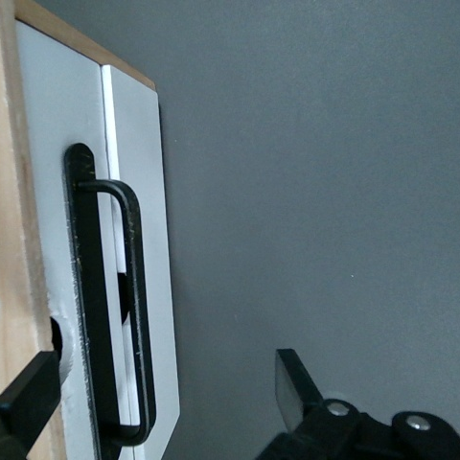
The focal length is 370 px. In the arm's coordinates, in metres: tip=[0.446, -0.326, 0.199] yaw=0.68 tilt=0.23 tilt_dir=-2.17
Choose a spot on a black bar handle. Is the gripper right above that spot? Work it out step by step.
Black bar handle: at (124, 435)
Spot straight below the gripper: (228, 264)
Error right in the picture ≈ -0.047 m
Error up in the picture ≈ -0.078 m
Picture right, in the arm's axes = (cos(yaw), sin(yaw)) = (cos(0.68), sin(0.68)) = (0.778, 0.629)
Picture up, in the arm's axes = (-sin(yaw), cos(yaw)) = (-0.629, 0.778)
Move = error right × picture right + error up × picture up = -0.047 × (0.778, 0.629) + (-0.078) × (-0.629, 0.778) = (0.012, -0.090) m
New position = tip + move = (0.446, -0.326) + (0.012, -0.090) = (0.458, -0.416) m
Distance to move = √(0.012² + (-0.090)²) = 0.091 m
Lined up (within 0.02 m)? 0.091 ≥ 0.02, so no
